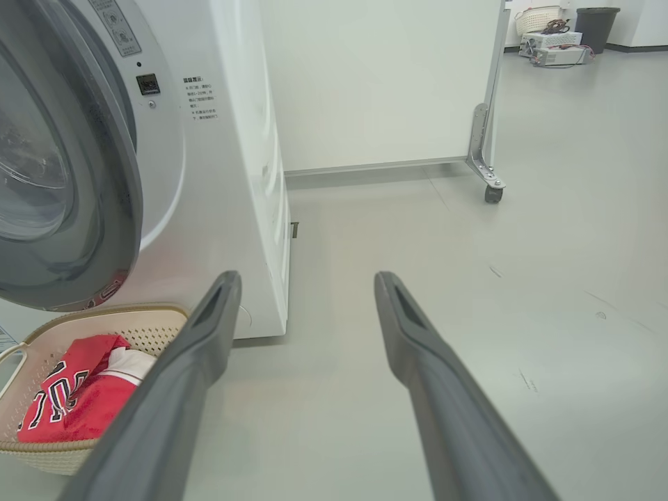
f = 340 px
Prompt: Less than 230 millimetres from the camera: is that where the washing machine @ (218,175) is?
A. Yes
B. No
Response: B

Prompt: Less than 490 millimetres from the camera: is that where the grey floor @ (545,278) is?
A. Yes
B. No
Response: B

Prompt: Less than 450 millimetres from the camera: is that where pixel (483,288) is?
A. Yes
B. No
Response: B

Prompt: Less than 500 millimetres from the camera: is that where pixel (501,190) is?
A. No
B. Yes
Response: A

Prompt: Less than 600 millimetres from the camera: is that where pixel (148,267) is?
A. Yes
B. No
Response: A

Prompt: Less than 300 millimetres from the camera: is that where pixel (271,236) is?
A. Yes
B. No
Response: B

